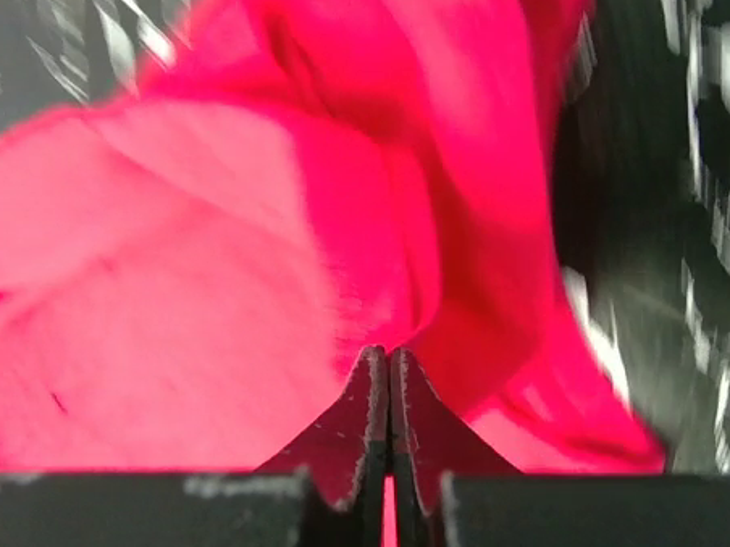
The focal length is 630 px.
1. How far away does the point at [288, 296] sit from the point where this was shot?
25.0cm
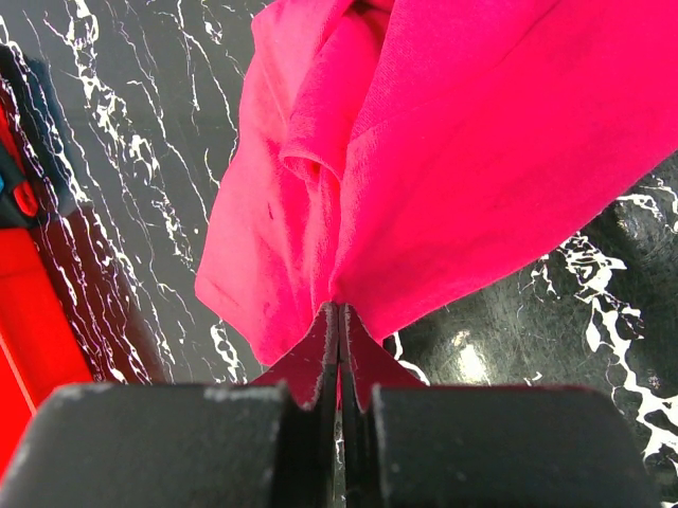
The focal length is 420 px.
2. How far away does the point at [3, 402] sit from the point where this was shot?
46.7cm
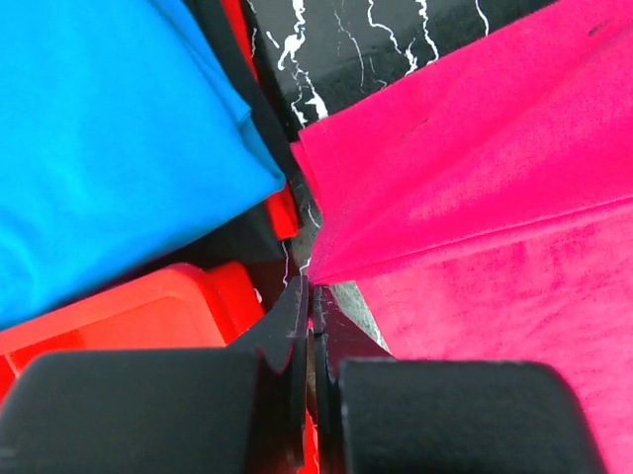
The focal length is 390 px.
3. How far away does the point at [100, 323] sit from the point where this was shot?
30.6cm
